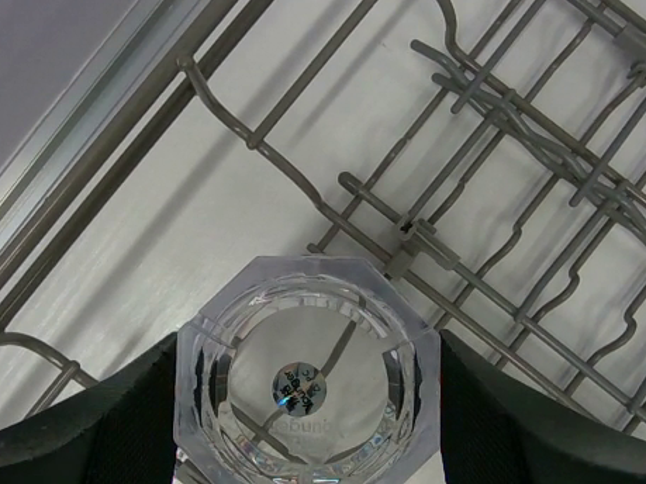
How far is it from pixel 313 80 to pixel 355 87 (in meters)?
0.02

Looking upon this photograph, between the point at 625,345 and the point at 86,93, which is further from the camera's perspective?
the point at 86,93

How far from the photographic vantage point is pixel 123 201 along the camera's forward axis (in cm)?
22.7

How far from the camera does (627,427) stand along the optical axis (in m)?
0.22

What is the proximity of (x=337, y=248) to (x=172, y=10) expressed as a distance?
13.2 centimetres

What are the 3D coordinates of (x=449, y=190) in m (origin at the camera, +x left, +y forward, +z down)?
(-0.052, 0.228, -0.021)

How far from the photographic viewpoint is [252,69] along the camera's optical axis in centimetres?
23.3

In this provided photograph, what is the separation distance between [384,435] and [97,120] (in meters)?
0.19

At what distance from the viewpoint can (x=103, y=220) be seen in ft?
0.74

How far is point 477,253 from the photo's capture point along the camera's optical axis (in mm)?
226

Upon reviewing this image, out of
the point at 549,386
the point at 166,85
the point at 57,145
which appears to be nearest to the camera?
the point at 166,85

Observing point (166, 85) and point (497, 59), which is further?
point (497, 59)

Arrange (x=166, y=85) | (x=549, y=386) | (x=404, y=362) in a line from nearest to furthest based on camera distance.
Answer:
1. (x=404, y=362)
2. (x=166, y=85)
3. (x=549, y=386)

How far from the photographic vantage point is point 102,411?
0.09 meters

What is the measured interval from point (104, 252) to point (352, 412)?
0.14 metres

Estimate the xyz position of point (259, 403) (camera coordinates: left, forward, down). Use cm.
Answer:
(1.5, 13.0, 3.9)

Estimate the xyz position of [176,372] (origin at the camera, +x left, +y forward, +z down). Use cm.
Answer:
(3.4, 12.6, 3.0)

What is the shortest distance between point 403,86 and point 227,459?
0.17 m

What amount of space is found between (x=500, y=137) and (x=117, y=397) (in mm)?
187

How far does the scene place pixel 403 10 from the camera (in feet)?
0.77

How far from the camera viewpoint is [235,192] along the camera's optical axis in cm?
22.9

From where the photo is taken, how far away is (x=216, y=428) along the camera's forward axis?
0.13m

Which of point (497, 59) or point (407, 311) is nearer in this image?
point (407, 311)
